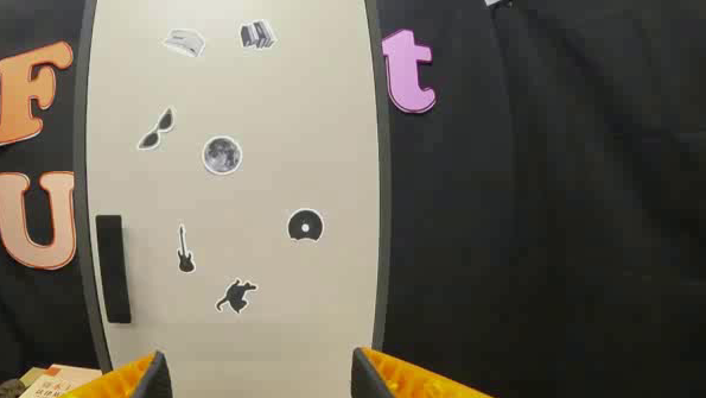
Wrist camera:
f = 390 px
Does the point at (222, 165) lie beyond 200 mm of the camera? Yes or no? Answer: yes
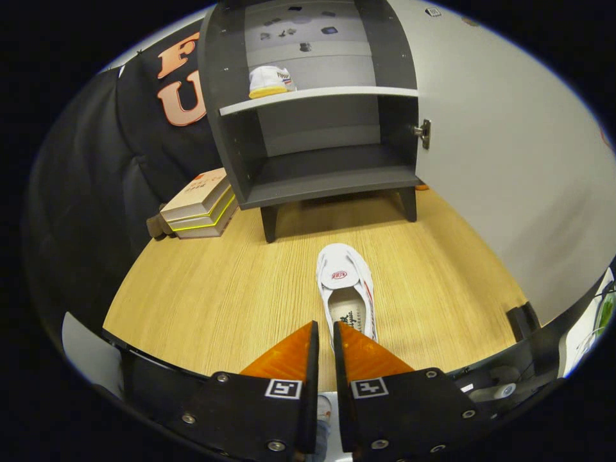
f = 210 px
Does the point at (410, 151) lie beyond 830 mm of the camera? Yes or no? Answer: no
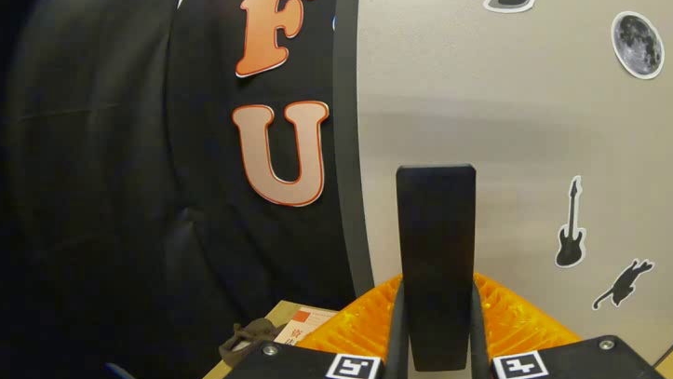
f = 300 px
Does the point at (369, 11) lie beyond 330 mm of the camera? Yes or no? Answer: no
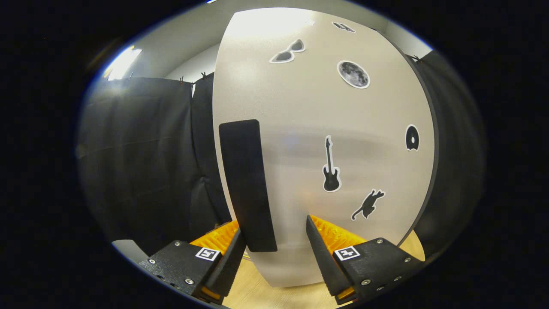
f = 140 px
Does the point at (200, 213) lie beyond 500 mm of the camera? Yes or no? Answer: yes
